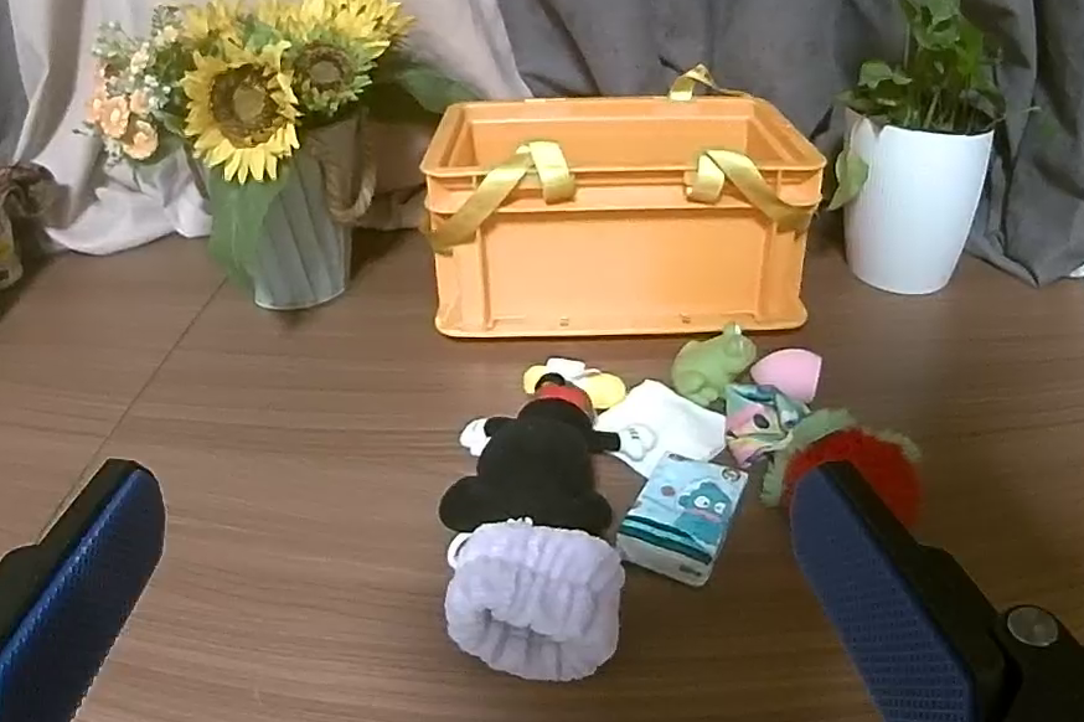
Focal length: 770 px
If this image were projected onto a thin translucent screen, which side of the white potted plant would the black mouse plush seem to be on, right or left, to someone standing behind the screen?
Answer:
right
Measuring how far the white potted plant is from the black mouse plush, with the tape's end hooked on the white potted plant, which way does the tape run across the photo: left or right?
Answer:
left
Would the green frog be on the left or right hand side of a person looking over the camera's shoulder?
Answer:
right
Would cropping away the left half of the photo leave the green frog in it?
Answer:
yes
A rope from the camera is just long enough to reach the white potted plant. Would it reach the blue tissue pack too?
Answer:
yes
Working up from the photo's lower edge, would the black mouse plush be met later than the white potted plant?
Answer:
no
